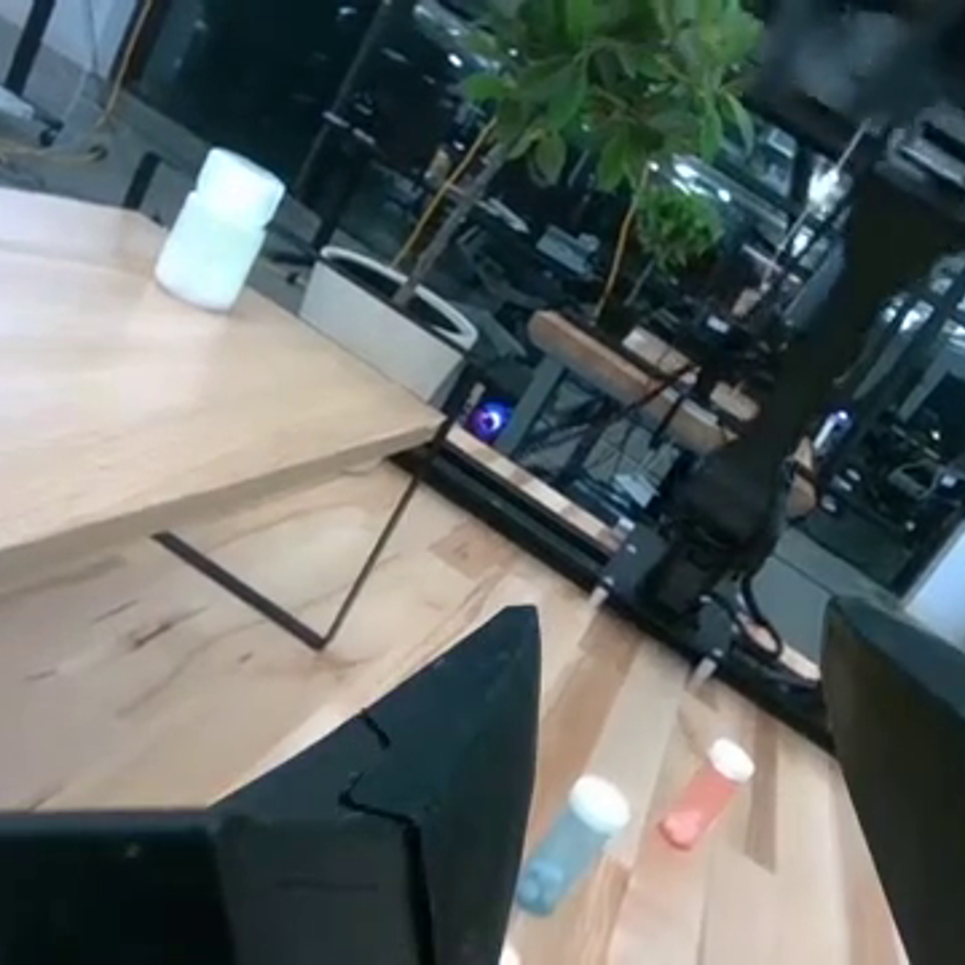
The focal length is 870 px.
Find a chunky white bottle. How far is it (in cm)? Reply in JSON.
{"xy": [213, 242], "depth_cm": 36.4}
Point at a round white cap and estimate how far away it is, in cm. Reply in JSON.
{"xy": [237, 186], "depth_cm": 35.8}
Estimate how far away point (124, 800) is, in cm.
32.3
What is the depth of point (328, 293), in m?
0.629
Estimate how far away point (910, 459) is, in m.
2.699
